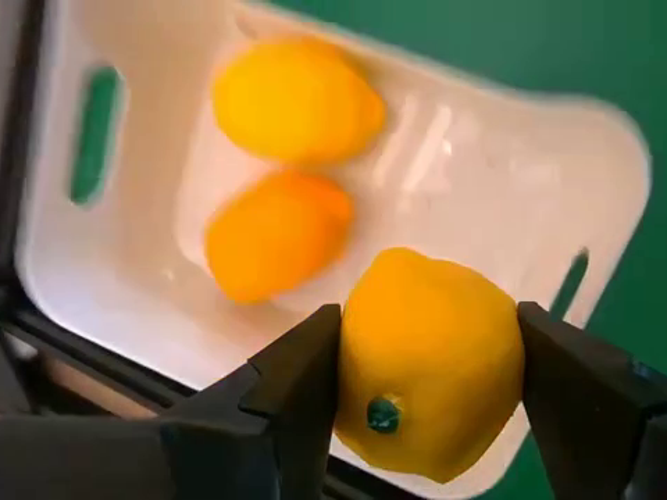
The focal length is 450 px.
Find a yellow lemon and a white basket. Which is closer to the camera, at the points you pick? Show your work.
Yellow lemon: pixel (278, 231), depth ≈ 18.3 cm
White basket: pixel (500, 181), depth ≈ 20.8 cm
Depths: 18.3 < 20.8
Answer: yellow lemon
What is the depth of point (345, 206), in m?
0.190
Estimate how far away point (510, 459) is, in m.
0.145
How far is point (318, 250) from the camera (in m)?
0.187
